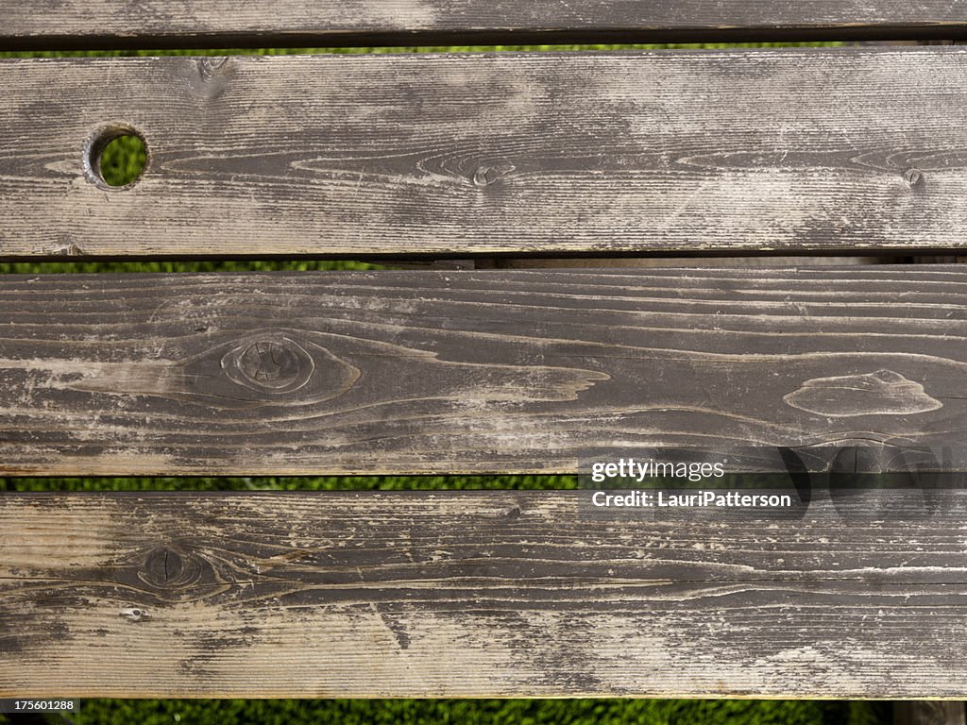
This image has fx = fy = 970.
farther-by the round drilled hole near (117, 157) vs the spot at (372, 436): 7.3 in
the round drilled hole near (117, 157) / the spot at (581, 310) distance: 14.7 in
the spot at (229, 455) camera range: 19.3 in
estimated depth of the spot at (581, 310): 19.3 in
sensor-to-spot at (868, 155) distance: 19.4 in
